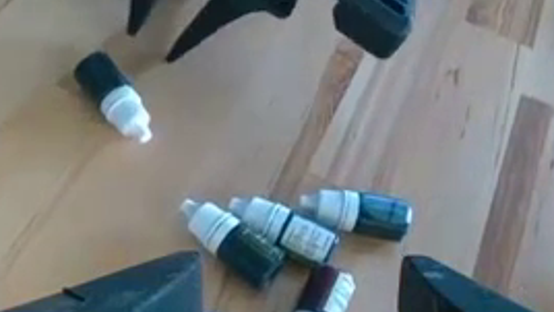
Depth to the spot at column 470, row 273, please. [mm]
roughly 306 millimeters
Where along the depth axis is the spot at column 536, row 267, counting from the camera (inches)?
roughly 12.4 inches
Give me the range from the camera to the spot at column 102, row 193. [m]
roughly 0.291 meters
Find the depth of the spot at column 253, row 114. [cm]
roughly 33.3 centimeters
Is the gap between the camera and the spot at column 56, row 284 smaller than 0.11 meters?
no
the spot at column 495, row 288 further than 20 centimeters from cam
yes
